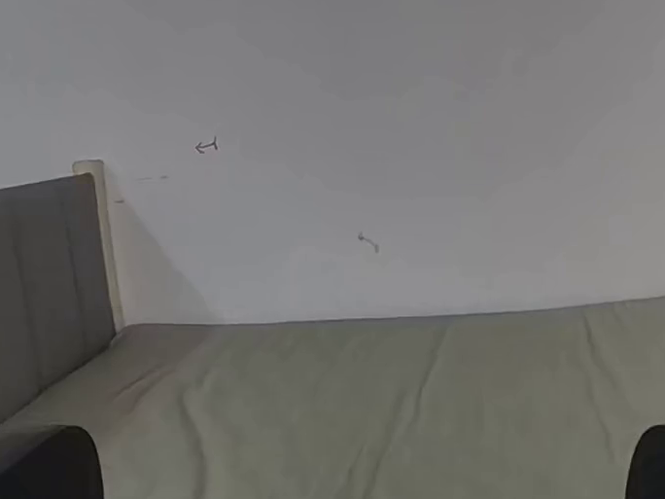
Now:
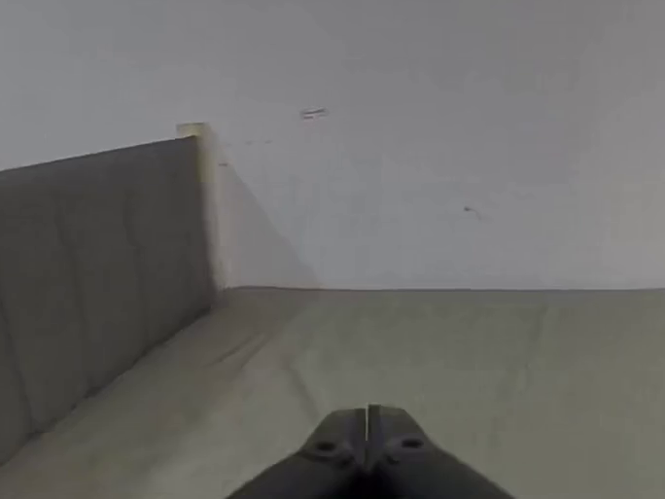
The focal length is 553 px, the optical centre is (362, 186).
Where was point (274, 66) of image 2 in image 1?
[167, 100]
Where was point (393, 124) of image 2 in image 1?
[285, 155]
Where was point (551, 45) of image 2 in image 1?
[441, 70]
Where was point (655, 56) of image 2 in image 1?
[548, 77]
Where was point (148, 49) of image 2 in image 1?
[46, 85]
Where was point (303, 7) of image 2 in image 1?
[195, 40]
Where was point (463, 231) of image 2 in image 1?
[359, 259]
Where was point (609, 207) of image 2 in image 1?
[506, 229]
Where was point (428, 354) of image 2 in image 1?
[319, 385]
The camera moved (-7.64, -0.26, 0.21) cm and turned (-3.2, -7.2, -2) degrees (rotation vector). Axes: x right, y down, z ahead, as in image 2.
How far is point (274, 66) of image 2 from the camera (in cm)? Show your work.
Match in image 1: (167, 100)
Lens distortion: too large to triangulate
Estimated depth ≈ 115.6 cm
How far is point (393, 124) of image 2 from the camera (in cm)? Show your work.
Match in image 1: (285, 155)
Lens distortion: small
Corrected for the turn = (285, 155) rotated by (3.2, 7.2, 2) degrees = (356, 123)
Disparity in x = 356 − 393 = -37 px
Pixels from centre = 356 − 362 = -6 px
Depth = (focal length × move right − pixels from centre × move ahead) / disparity = (553 × (-7.64) − (-6) × 0.21) / (-37) = (-4224.92 − (-1.26)) / (-37) = -4223.66 / (-37) = 114.2 cm
